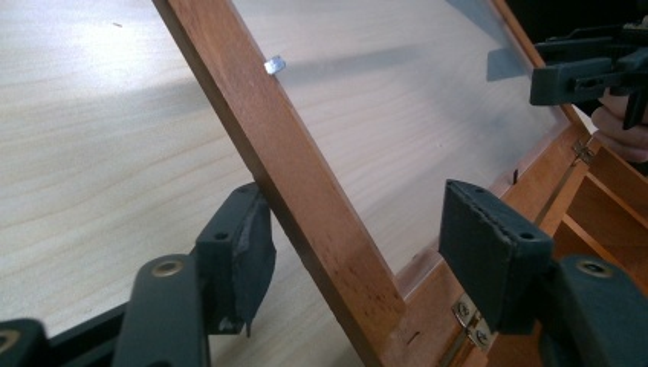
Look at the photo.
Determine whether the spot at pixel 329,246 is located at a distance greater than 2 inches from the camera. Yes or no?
Yes

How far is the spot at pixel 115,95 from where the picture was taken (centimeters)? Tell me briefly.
The spot at pixel 115,95 is at a depth of 17 centimeters.

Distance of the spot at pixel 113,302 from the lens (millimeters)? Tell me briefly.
From the viewpoint of this photo, the spot at pixel 113,302 is 115 millimeters away.

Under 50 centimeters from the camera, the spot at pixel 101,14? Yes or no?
Yes

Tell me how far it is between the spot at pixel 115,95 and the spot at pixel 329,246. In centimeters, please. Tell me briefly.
The distance from the spot at pixel 115,95 to the spot at pixel 329,246 is 15 centimeters.

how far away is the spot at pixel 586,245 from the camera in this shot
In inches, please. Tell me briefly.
The distance between the lens and the spot at pixel 586,245 is 6 inches.

